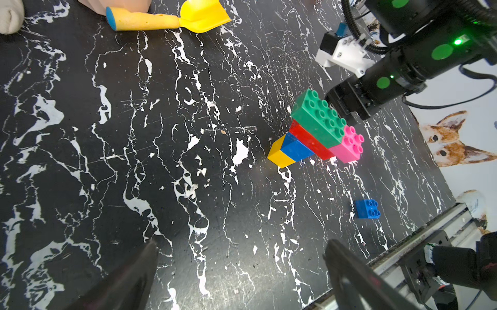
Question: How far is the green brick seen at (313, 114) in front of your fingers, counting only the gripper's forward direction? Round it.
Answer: 5 inches.

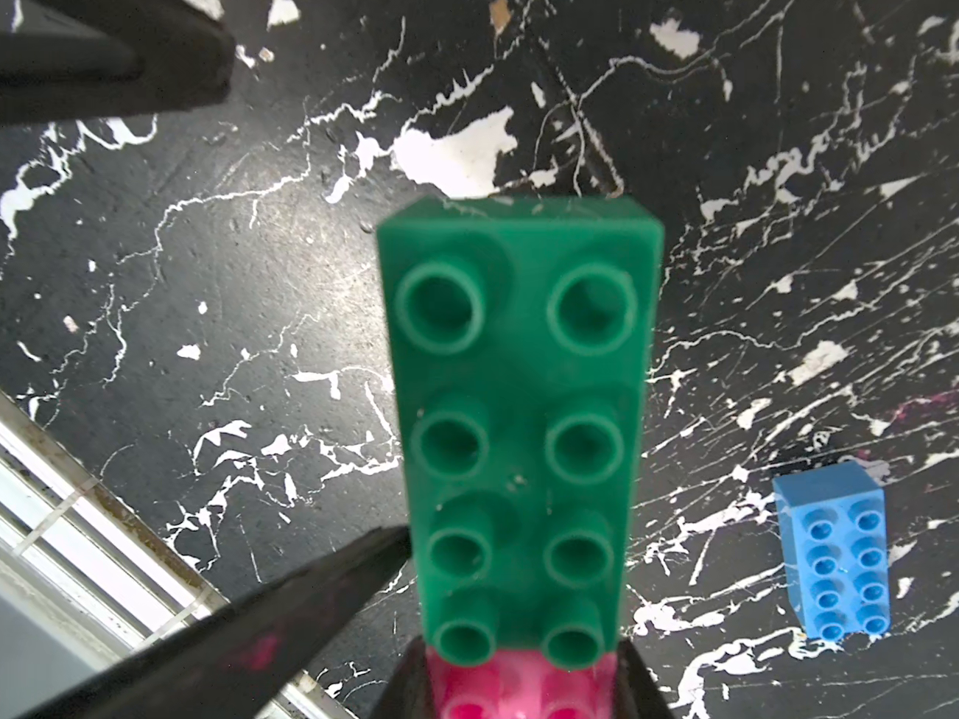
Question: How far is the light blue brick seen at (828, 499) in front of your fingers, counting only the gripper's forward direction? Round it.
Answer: 3 inches.

